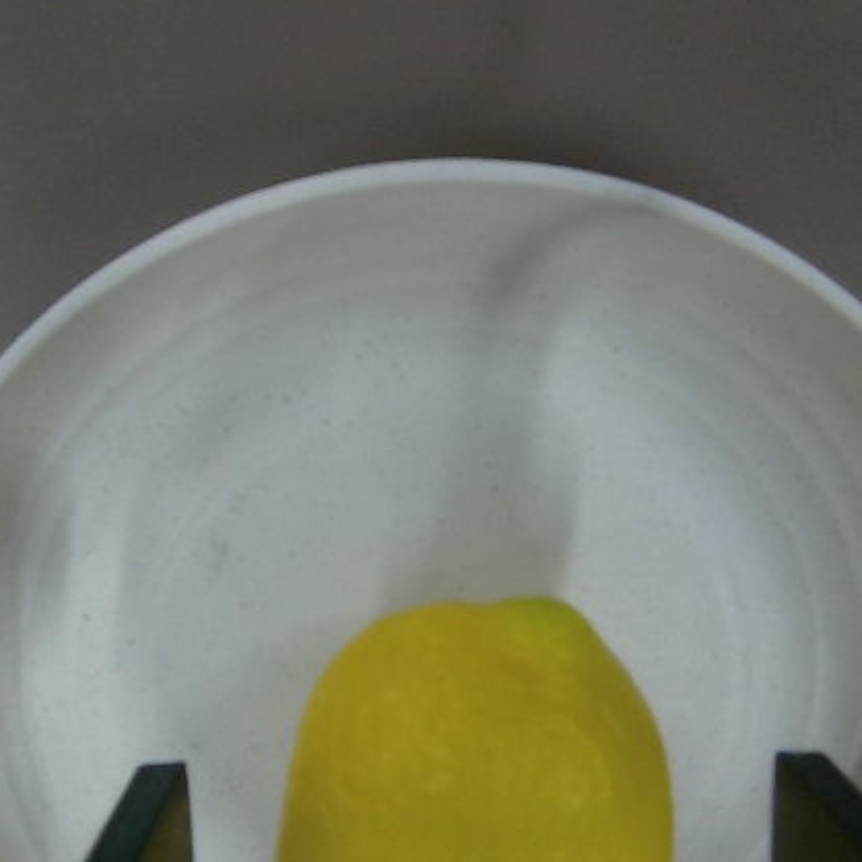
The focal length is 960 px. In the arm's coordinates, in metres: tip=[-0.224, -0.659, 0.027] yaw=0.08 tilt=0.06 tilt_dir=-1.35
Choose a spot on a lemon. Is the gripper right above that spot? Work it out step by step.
Lemon: pixel (479, 782)
Spot straight below the gripper: (474, 778)
Error right in the image: about -0.002 m
Error up in the image: about 0.016 m
Image right, in the arm's axes = (cos(yaw), sin(yaw)) = (cos(0.08), sin(0.08)) = (0.997, 0.080)
Image up, in the arm's axes = (-sin(yaw), cos(yaw)) = (-0.080, 0.997)
Move = error right * image right + error up * image up = -0.002 * (0.997, 0.080) + 0.016 * (-0.080, 0.997) = (-0.003, 0.016) m
New position = tip + move = (-0.224, -0.659) + (-0.003, 0.016) = (-0.227, -0.643) m
Length of the move = sqrt((-0.003)^2 + 0.016^2) = 0.016 m
Lined up (within 0.02 m)? 0.016 < 0.02, so yes
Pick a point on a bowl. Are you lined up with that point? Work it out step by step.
Bowl: pixel (374, 390)
Spot straight below the gripper: (474, 778)
Error right in the image: about -0.016 m
Error up in the image: about 0.062 m
Image right, in the arm's axes = (cos(yaw), sin(yaw)) = (cos(0.08), sin(0.08)) = (0.997, 0.080)
Image up, in the arm's axes = (-sin(yaw), cos(yaw)) = (-0.080, 0.997)
Move = error right * image right + error up * image up = -0.016 * (0.997, 0.080) + 0.062 * (-0.080, 0.997) = (-0.021, 0.061) m
New position = tip + move = (-0.224, -0.659) + (-0.021, 0.061) = (-0.245, -0.598) m
Length of the move = sqrt((-0.021)^2 + 0.061^2) = 0.065 m
Lined up (within 0.02 m)? 0.065 >= 0.02, so no
